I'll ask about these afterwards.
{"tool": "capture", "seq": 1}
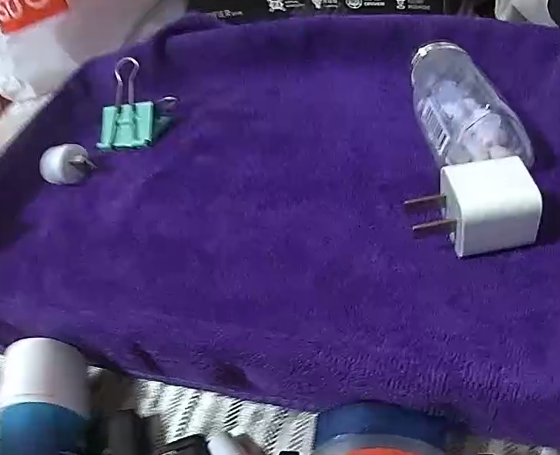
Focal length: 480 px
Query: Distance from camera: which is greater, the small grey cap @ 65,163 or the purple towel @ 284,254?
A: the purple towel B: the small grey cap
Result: B: the small grey cap
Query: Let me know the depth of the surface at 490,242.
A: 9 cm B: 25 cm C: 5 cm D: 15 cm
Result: D: 15 cm
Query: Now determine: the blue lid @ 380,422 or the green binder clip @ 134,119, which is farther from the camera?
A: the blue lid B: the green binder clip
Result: B: the green binder clip
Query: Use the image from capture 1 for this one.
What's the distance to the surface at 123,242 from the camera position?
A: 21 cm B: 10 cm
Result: A: 21 cm
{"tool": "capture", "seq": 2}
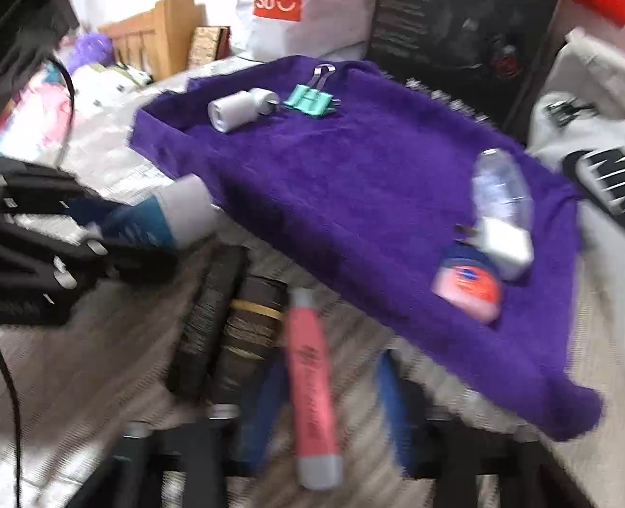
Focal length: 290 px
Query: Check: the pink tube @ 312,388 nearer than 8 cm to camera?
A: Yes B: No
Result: B: No
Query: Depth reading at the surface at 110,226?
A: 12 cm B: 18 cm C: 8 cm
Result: A: 12 cm
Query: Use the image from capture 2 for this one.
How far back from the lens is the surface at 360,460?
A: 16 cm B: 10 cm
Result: B: 10 cm
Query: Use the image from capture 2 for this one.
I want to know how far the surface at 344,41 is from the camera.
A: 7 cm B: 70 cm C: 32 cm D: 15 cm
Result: C: 32 cm
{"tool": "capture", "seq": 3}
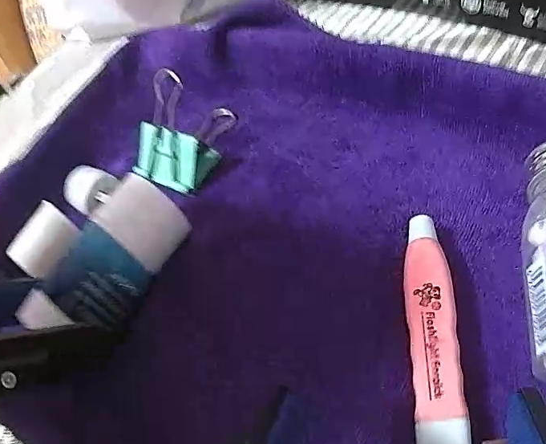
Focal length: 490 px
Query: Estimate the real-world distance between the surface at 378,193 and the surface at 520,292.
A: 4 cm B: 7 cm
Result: B: 7 cm
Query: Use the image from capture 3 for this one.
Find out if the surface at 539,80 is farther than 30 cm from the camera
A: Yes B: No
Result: B: No
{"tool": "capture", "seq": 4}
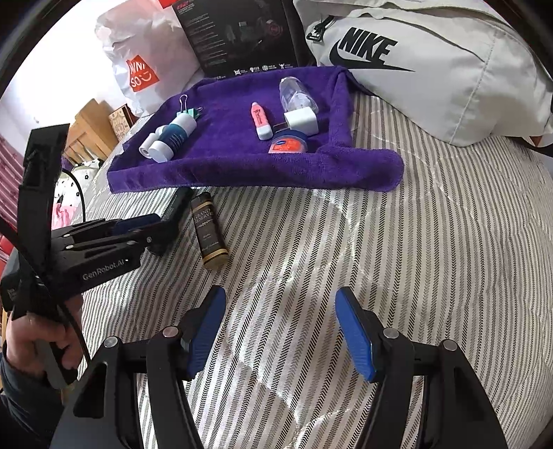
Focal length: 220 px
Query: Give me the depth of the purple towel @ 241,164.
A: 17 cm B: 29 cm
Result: A: 17 cm
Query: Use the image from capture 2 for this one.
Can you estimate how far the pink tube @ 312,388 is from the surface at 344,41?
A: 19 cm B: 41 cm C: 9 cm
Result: B: 41 cm
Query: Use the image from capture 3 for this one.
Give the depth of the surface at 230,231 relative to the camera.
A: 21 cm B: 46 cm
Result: A: 21 cm
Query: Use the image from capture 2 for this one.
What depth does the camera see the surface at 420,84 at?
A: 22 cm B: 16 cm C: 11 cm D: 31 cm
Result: D: 31 cm
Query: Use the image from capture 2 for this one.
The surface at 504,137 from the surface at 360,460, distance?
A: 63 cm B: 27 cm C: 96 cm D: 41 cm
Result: B: 27 cm
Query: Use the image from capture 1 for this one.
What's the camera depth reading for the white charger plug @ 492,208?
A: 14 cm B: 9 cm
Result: A: 14 cm
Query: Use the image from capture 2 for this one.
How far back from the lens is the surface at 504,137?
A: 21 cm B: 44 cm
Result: A: 21 cm
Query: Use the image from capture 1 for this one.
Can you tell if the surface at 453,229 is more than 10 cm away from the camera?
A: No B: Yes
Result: B: Yes
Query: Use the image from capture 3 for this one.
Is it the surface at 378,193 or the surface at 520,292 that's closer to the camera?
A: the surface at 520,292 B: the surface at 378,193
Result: A: the surface at 520,292
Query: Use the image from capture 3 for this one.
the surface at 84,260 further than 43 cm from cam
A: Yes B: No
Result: B: No
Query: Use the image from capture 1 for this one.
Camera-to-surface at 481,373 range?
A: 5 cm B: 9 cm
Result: B: 9 cm
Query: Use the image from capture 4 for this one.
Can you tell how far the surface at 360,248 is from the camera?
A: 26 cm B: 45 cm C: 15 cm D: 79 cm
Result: C: 15 cm
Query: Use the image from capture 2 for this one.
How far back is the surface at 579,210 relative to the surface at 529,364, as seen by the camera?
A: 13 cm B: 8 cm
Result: B: 8 cm
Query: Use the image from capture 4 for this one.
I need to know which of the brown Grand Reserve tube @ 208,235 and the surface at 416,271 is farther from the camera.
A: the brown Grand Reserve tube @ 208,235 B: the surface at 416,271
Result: A: the brown Grand Reserve tube @ 208,235
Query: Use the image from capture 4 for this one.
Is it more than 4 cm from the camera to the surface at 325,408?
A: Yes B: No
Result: A: Yes
